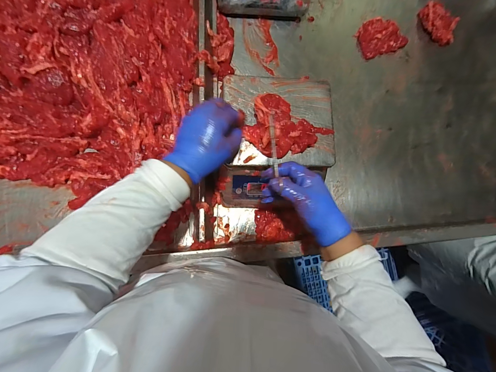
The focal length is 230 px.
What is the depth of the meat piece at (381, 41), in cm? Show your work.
Edge pixels: (360, 51), (406, 37)
True size ≈ 13.5 cm
Size in pixels = √((406 − 360)² + (51 − 37)²) = 48 px
Distance from the camera = focal length × true size ÷ size in pixels = 230 × 13.5 ÷ 48 = 64.7 cm
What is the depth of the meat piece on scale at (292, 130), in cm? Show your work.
Edge pixels: (254, 102), (316, 142)
True size ≈ 14.2 cm
Size in pixels = √((316 − 254)² + (142 − 102)²) = 74 px
Distance from the camera = focal length × true size ÷ size in pixels = 230 × 14.2 ÷ 74 = 44.1 cm
